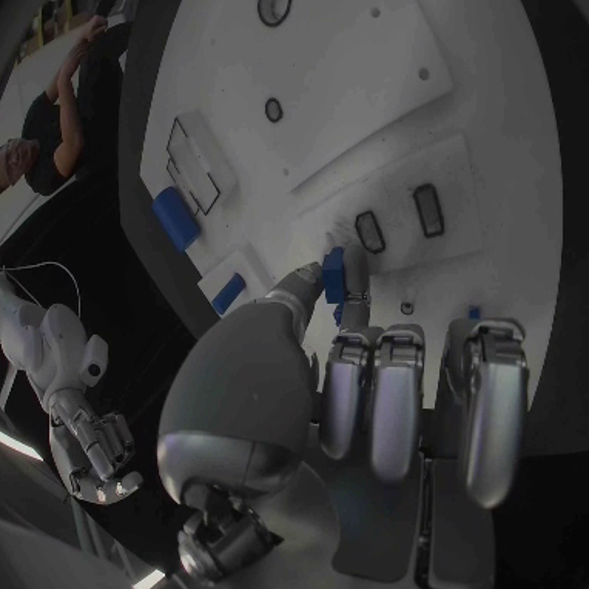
**what's the real distance the point at (293, 244) to the point at (241, 97)**
Approx. 3.8 in

**Along the optical axis, what's the offset from the point at (392, 104) to the point at (477, 278)?**
Approx. 0.9 in

**Roughly how far is the point at (316, 349) from the point at (387, 241) in the actual scene?**
Approx. 6.0 in

**depth check: the point at (387, 241) vs the point at (316, 349), which is farther**
The point at (316, 349)

**distance camera the point at (293, 244)**
Approx. 6.7 in

**Give the depth of the point at (458, 296) relative to the camera.**
Approx. 4.4 in

**Estimate the camera's range to the point at (241, 97).**
Approx. 4.6 in

